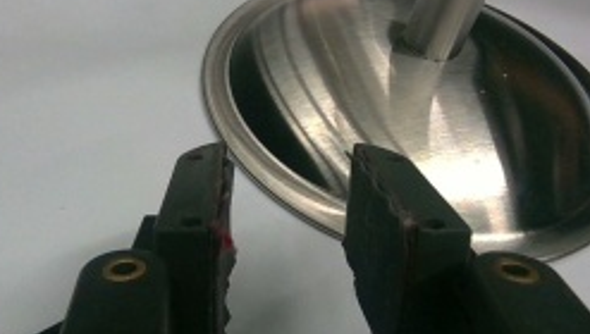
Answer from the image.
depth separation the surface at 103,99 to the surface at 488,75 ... 3 cm
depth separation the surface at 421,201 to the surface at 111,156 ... 7 cm
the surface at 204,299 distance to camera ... 7 cm
